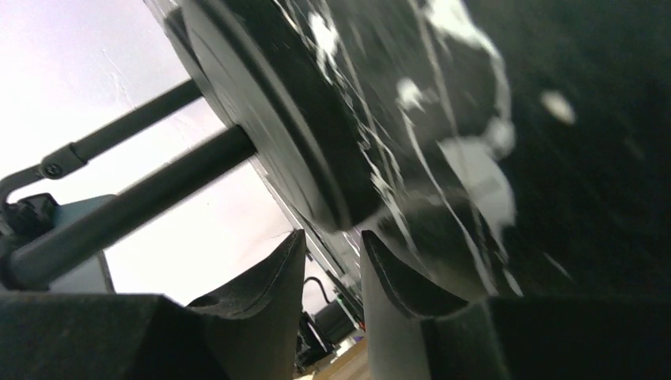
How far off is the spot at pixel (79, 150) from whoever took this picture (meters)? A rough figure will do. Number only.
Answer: 0.26
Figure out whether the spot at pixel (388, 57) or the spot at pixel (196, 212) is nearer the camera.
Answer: spot at pixel (388, 57)
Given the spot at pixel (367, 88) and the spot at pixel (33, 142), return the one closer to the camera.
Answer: spot at pixel (367, 88)
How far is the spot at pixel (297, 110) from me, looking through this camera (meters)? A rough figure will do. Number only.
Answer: 0.09
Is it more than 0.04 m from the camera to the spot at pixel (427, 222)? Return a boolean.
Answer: true
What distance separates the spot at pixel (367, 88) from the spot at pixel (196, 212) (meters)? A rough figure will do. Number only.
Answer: 0.75
